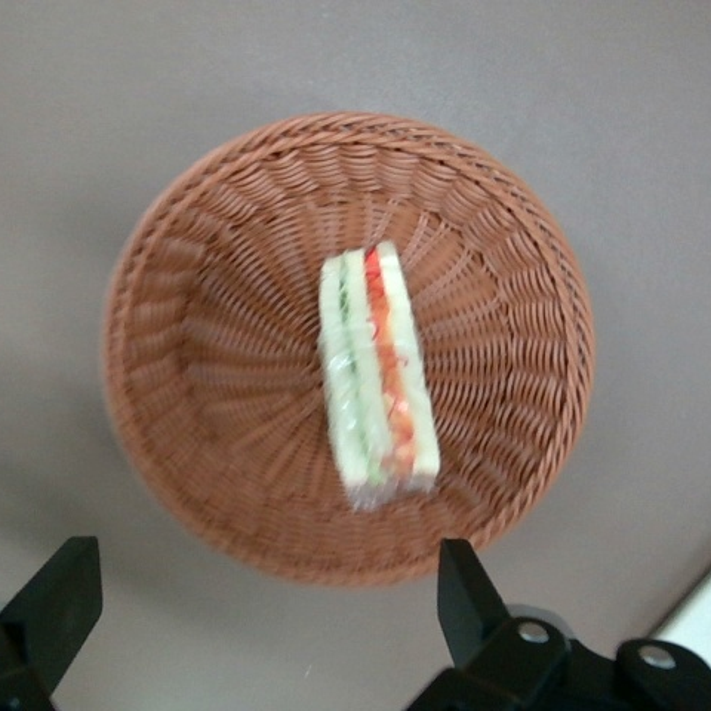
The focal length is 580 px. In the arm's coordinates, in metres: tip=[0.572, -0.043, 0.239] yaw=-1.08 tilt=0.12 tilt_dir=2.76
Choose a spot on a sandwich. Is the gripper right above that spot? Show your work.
Sandwich: pixel (378, 371)
Going straight down, the gripper lands at: (319, 388)
Error right in the image: about 0.032 m
Error up in the image: about 0.015 m
Image right, in the arm's axes = (cos(yaw), sin(yaw)) = (cos(-1.08), sin(-1.08)) = (0.471, -0.882)
Image up, in the arm's axes = (-sin(yaw), cos(yaw)) = (0.882, 0.471)
Move = error right * image right + error up * image up = 0.032 * (0.471, -0.882) + 0.015 * (0.882, 0.471) = (0.028, -0.021) m
Target = tip + move = (0.572, -0.043) + (0.028, -0.021) = (0.600, -0.064) m
Length of the move = sqrt(0.028^2 + (-0.021)^2) = 0.035 m
Lined up (within 0.02 m)? 0.035 >= 0.02, so no
